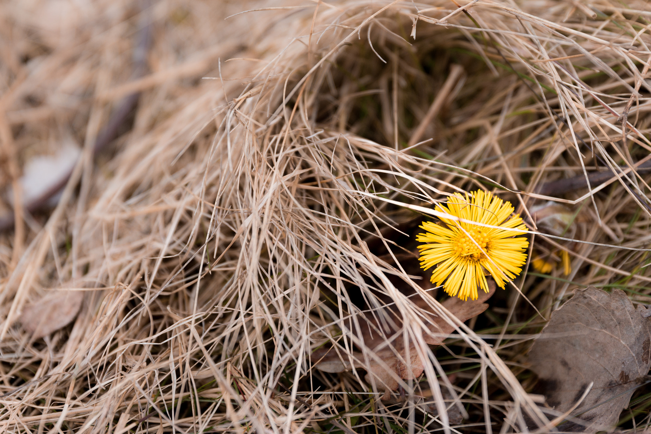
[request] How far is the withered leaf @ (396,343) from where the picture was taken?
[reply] 116 millimeters
